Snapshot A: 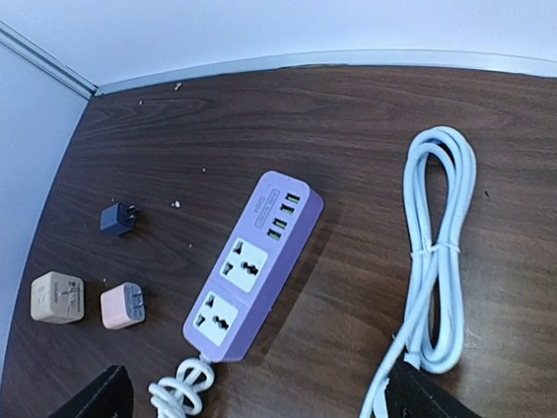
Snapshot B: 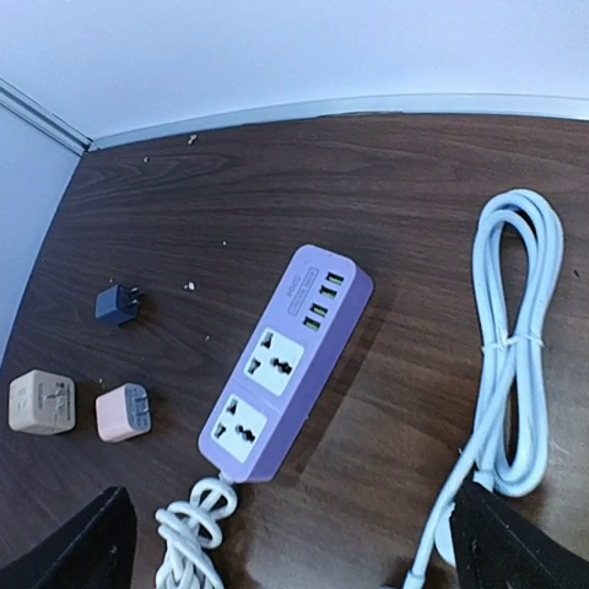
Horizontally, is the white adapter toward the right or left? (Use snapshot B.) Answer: left
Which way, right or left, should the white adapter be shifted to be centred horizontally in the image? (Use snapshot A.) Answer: right
